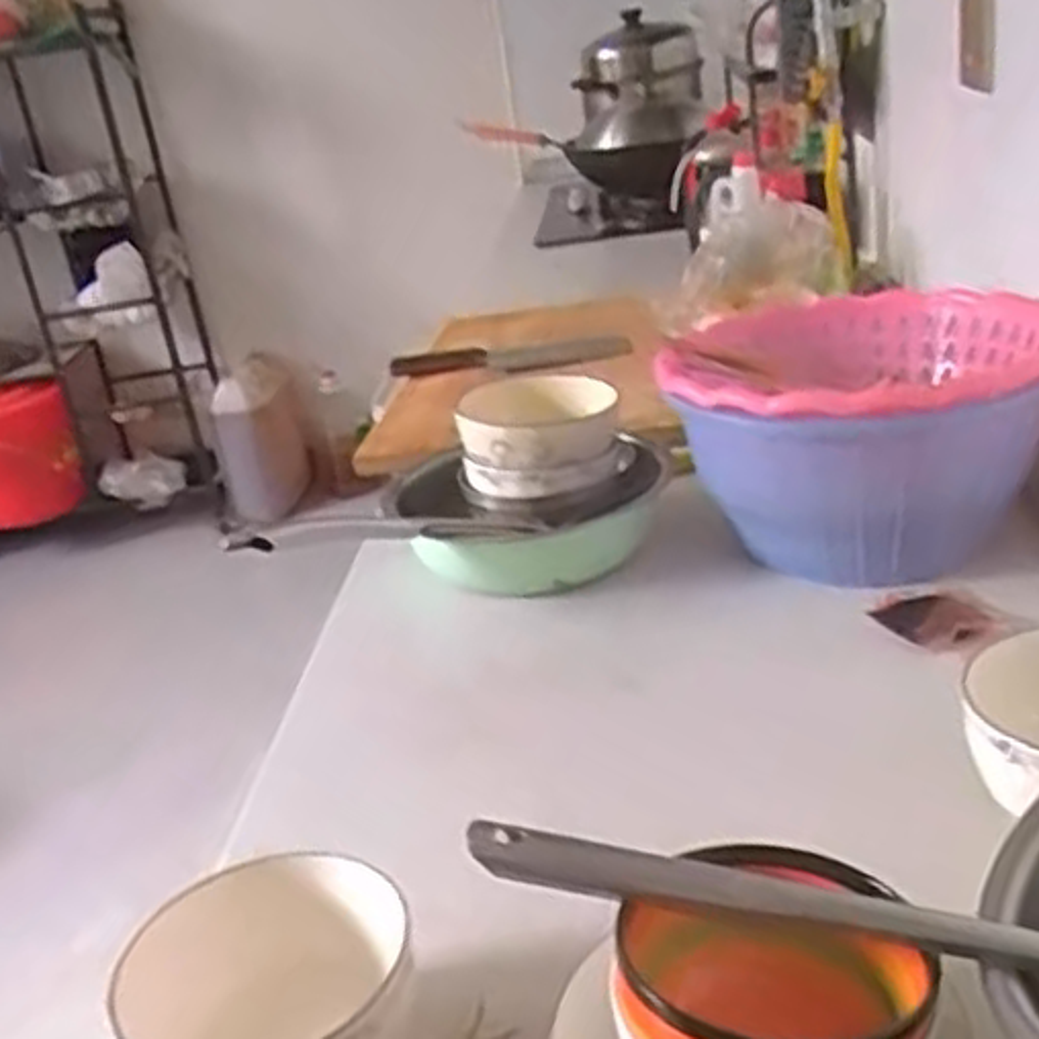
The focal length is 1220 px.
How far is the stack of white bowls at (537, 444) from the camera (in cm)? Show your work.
Edges: (455, 427), (619, 427)
Actual size ≈ 13.6 cm
Size in pixels = 619 - 455 = 164 px
Depth = focal length * actual size / size in pixels = 1220 * 13.6 / 164 = 101.2 cm
